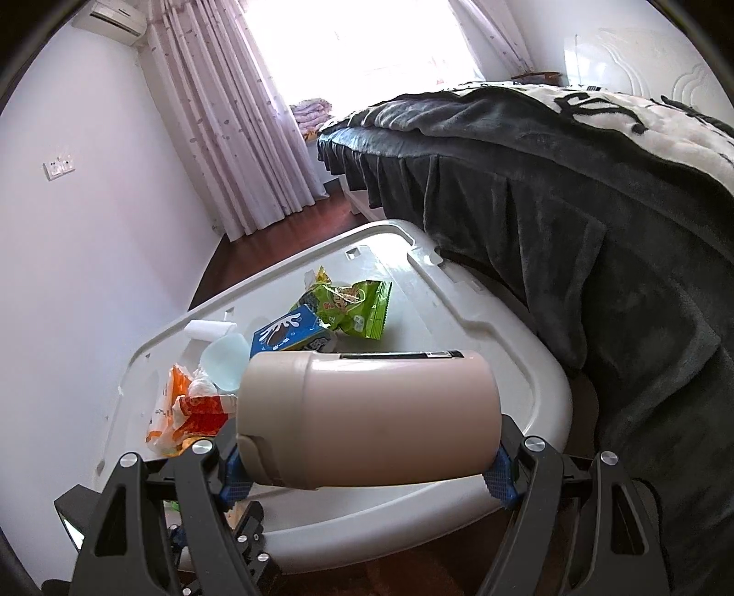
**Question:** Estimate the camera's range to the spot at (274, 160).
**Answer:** 1.635m

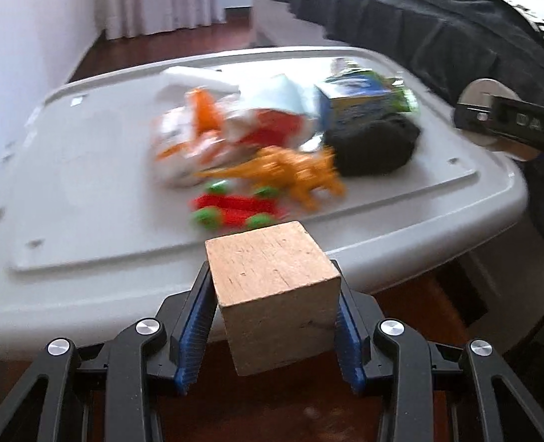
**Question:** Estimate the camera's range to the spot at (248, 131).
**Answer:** 0.263m

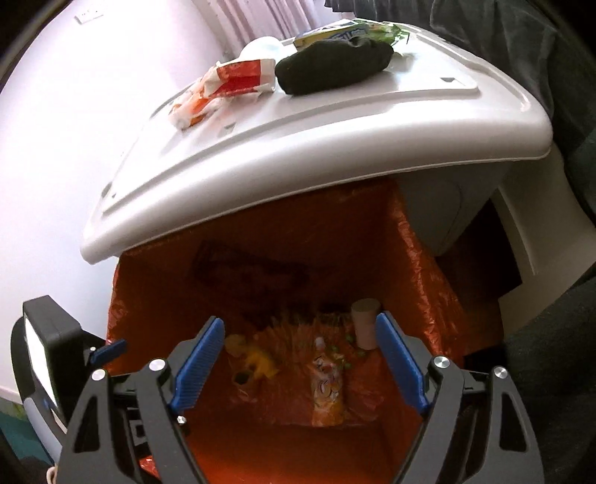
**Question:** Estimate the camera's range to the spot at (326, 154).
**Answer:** 0.126m

